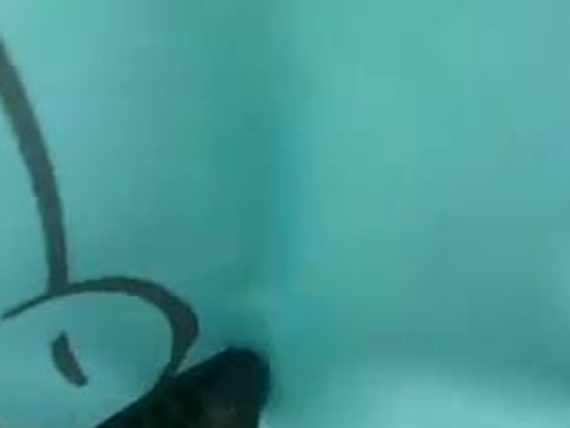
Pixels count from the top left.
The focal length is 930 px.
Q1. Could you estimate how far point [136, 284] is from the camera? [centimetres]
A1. 12.6 centimetres

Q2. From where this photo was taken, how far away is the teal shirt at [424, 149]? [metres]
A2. 0.113 metres

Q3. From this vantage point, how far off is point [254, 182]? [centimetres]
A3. 12.0 centimetres

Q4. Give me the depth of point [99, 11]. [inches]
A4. 4.3 inches

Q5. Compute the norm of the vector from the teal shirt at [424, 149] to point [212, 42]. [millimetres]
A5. 29 millimetres

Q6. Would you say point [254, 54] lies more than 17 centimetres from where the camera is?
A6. No

